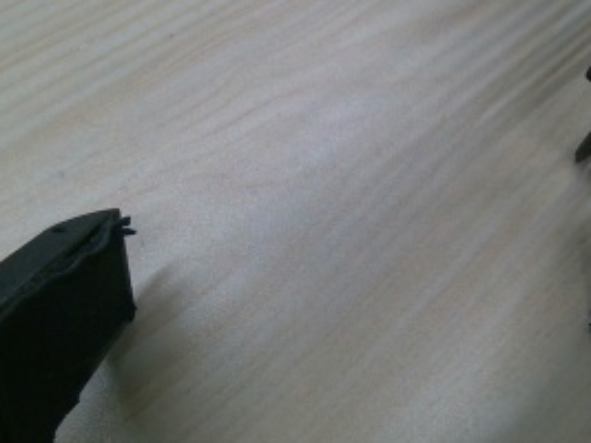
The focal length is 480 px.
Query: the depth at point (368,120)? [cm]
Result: 12.1 cm, roughly.
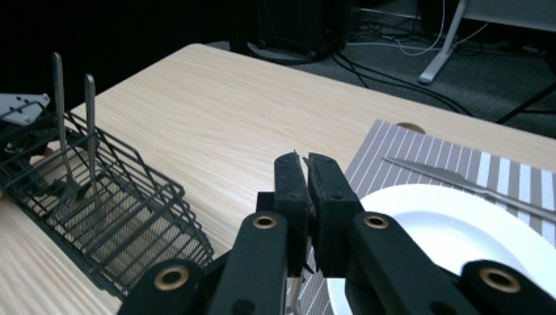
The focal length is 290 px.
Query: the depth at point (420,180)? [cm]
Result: 36.4 cm, roughly.
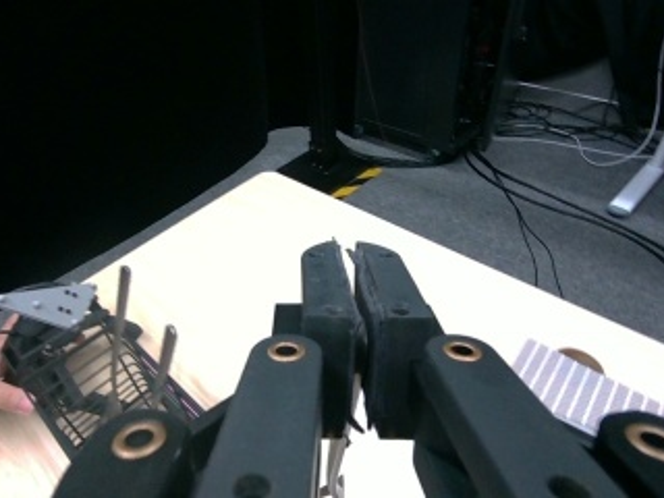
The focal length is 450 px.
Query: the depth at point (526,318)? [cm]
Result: 52.3 cm, roughly.
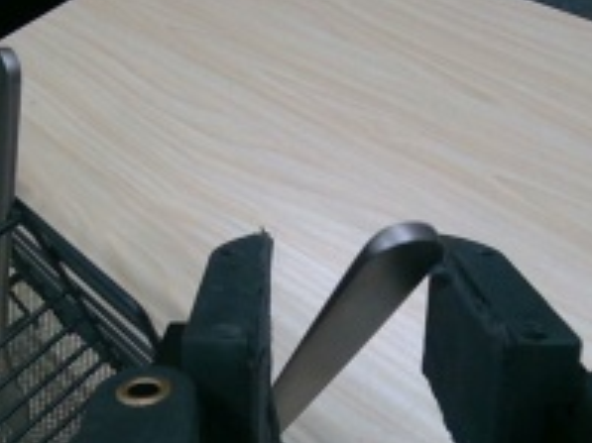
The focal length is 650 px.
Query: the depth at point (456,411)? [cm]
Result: 8.8 cm, roughly.
